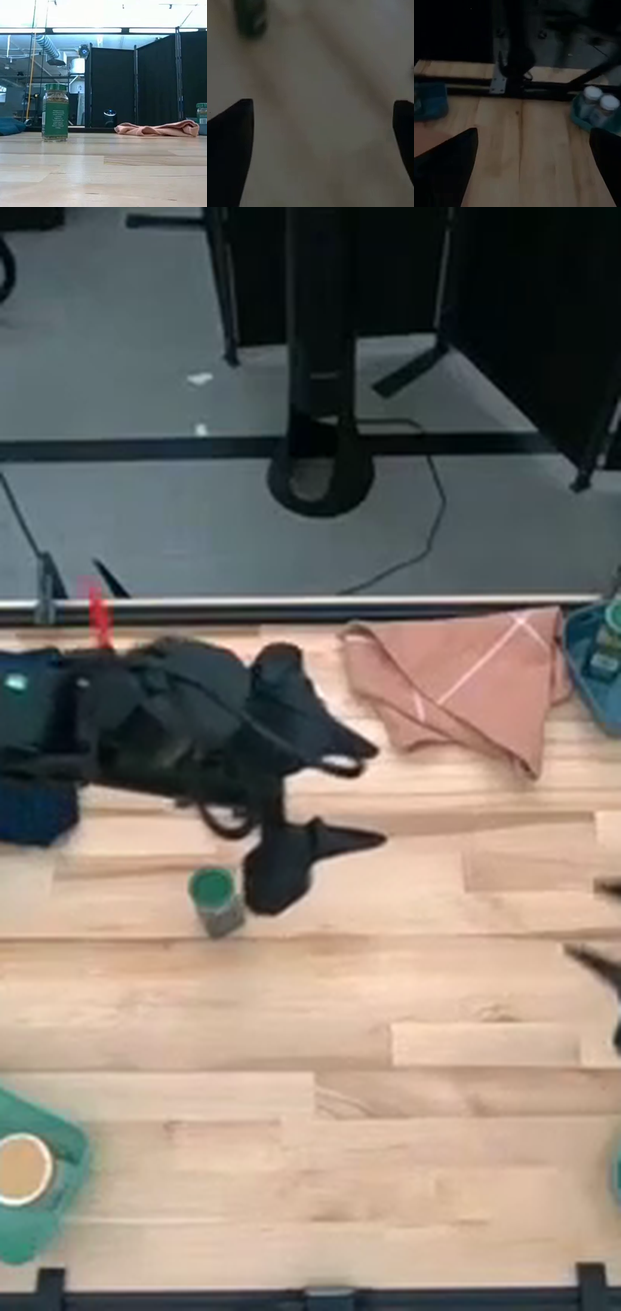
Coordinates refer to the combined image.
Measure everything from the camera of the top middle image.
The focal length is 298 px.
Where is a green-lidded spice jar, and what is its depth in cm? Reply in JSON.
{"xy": [249, 3], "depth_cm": 44.8}
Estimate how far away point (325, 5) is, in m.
0.568
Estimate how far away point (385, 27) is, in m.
0.540
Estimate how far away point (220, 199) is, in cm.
7.3
